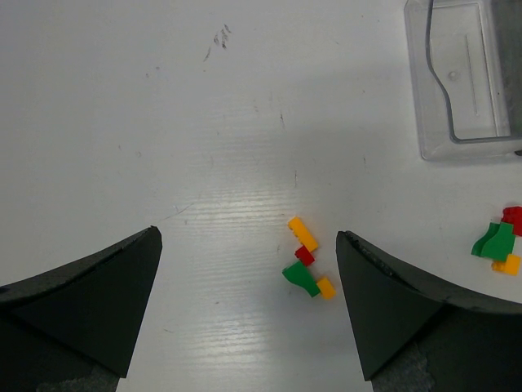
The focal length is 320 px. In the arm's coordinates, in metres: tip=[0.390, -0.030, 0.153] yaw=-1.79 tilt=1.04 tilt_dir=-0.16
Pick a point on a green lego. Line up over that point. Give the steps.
Green lego: at (296, 273)
Where the gripper would land: (270, 241)
Error right in the image ≈ 0.023 m
Error up in the image ≈ -0.027 m
Image right, in the arm's axes = (cos(yaw), sin(yaw)) = (cos(-1.79), sin(-1.79)) = (-0.217, -0.976)
Image up, in the arm's axes = (-sin(yaw), cos(yaw)) = (0.976, -0.217)
Move = error right · image right + error up · image up = 0.023 · (-0.217, -0.976) + (-0.027) · (0.976, -0.217) = (-0.031, -0.017) m
New position = tip + move = (0.390, -0.030) + (-0.031, -0.017) = (0.359, -0.047) m
Distance to move = √((-0.031)² + (-0.017)²) = 0.035 m
Lined up before the move (within 0.02 m)? 0.035 ≥ 0.02, so no
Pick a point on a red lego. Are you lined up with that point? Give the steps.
Red lego: at (303, 255)
Where the gripper would land: (270, 241)
Error right in the image ≈ 0.029 m
Error up in the image ≈ -0.011 m
Image right, in the arm's axes = (cos(yaw), sin(yaw)) = (cos(-1.79), sin(-1.79)) = (-0.217, -0.976)
Image up, in the arm's axes = (-sin(yaw), cos(yaw)) = (0.976, -0.217)
Move = error right · image right + error up · image up = 0.029 · (-0.217, -0.976) + (-0.011) · (0.976, -0.217) = (-0.017, -0.026) m
New position = tip + move = (0.390, -0.030) + (-0.017, -0.026) = (0.373, -0.056) m
Distance to move = √((-0.017)² + (-0.026)²) = 0.031 m
Lined up (within 0.02 m)? 0.031 ≥ 0.02, so no
